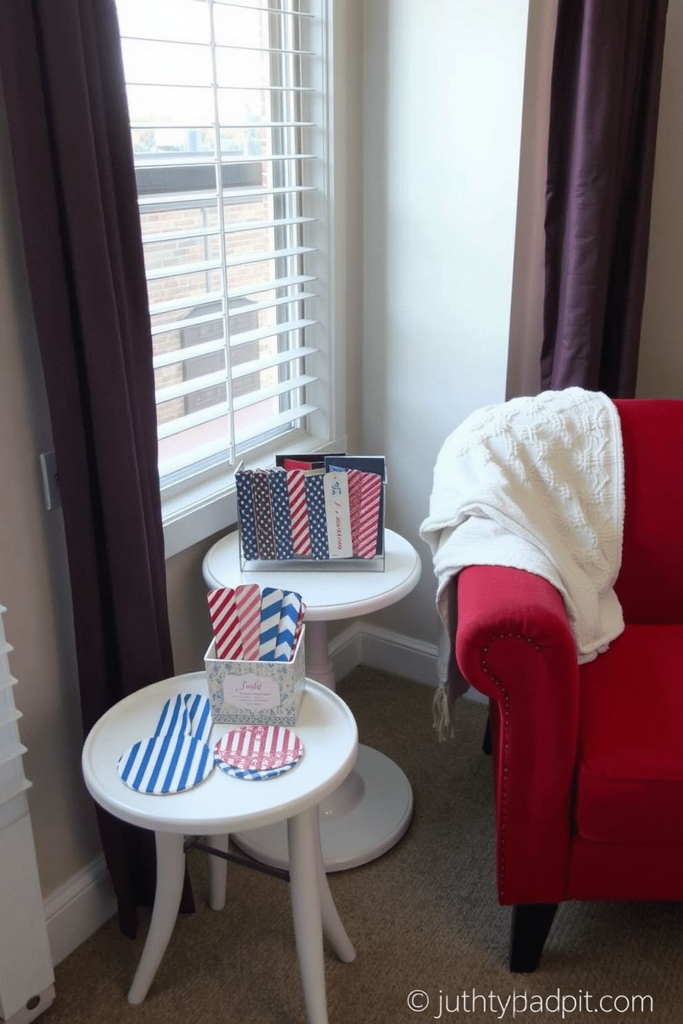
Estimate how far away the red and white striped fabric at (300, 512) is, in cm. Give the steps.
Edge pixels: (295, 469), (302, 556)
Real size ≈ 17.0 cm
Size in pixels = √((302 - 295)² + (556 - 469)²) = 87 px
Focal length ≈ 910 px
Distance = focal length · real size / size in pixels = 910 · 17.0 / 87 = 177.8 cm
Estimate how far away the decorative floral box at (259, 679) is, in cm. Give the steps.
Edge pixels: (206, 677), (305, 677)
Real size ≈ 15.5 cm
Size in pixels = 305 - 206 = 99 px
Distance = focal length · real size / size in pixels = 910 · 15.5 / 99 = 142.5 cm
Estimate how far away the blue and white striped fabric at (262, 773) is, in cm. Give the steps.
Edge pixels: (216, 761), (297, 762)
Real size ≈ 12.0 cm
Size in pixels = √((297 - 216)² + (762 - 761)²) = 81 px
Distance = focal length · real size / size in pixels = 910 · 12.0 / 81 = 134.8 cm
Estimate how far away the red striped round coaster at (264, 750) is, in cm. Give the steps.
Edge pixels: (214, 749), (303, 749)
Real size ≈ 13.6 cm
Size in pixels = 303 - 214 = 89 px
Distance = focal length · real size / size in pixels = 910 · 13.6 / 89 = 139.1 cm
